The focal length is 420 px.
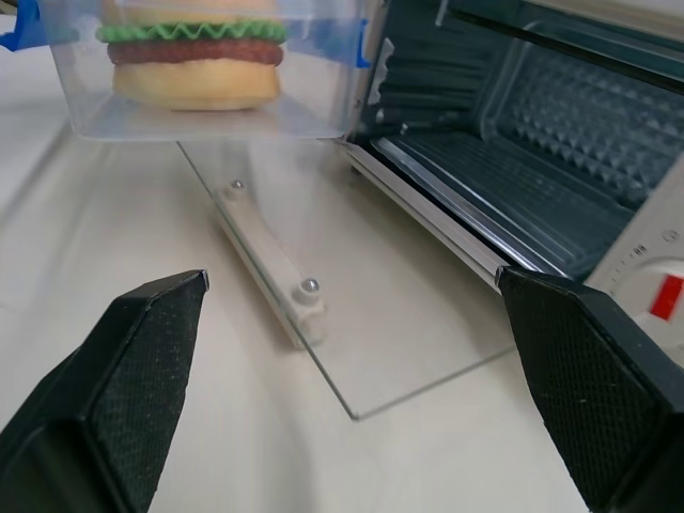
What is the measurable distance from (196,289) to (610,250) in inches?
8.89

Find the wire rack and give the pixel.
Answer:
[502,182]

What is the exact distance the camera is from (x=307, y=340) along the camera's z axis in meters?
0.224

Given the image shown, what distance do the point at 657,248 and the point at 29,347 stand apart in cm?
30.5

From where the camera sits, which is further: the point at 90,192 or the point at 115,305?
the point at 90,192

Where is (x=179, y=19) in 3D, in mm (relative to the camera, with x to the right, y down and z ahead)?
(-76, -113, 201)

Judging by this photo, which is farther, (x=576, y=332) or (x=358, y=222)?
(x=358, y=222)

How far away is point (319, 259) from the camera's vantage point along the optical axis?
286 millimetres

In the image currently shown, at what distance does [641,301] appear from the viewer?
0.210 metres

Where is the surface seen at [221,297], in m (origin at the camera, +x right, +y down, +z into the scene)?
(-0.065, 0.024, 0.240)

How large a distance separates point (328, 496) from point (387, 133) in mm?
325

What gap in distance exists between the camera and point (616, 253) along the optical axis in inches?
8.86

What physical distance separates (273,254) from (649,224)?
0.199 m

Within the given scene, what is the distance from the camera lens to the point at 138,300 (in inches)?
2.90

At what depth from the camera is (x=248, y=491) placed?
160 millimetres

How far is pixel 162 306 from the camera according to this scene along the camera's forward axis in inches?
3.01

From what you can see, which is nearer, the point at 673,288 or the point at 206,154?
the point at 673,288

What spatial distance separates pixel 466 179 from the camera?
376 millimetres
